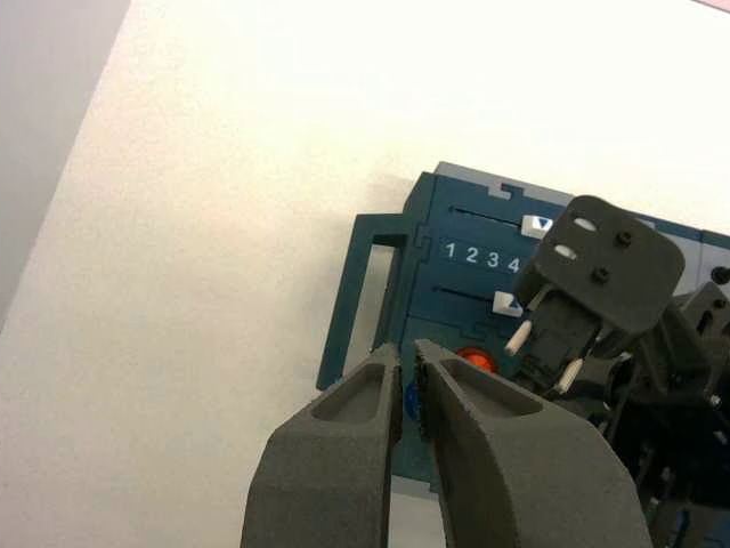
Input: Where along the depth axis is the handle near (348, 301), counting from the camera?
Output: roughly 32.1 centimeters
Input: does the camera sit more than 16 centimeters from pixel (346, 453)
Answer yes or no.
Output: no
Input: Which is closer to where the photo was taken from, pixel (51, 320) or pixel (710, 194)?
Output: pixel (51, 320)
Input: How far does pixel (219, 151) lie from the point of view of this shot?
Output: roughly 41.5 centimeters
